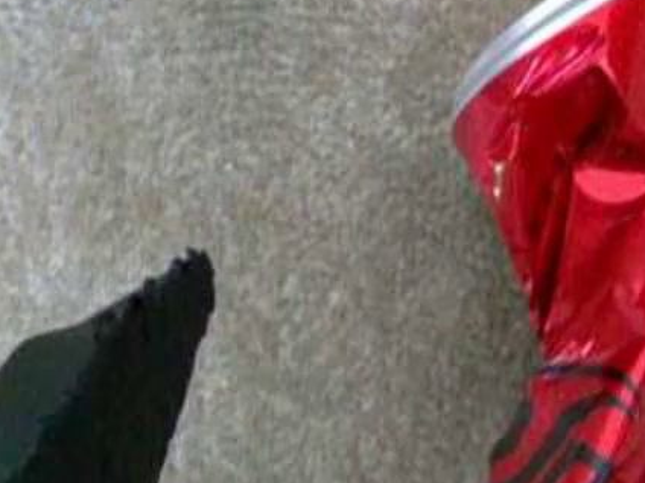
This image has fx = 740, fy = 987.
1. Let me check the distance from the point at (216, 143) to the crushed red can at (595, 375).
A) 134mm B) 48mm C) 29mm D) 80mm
A)
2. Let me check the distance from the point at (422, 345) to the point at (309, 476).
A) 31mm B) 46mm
B)
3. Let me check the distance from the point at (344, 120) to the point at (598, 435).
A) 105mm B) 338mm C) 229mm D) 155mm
A)
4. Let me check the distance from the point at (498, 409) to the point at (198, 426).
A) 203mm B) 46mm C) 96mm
C)
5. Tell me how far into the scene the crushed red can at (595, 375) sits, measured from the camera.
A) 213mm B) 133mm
B)
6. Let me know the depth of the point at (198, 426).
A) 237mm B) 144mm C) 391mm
A)
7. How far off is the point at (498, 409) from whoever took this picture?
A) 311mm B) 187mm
B)
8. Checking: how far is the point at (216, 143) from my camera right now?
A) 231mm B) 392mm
A)
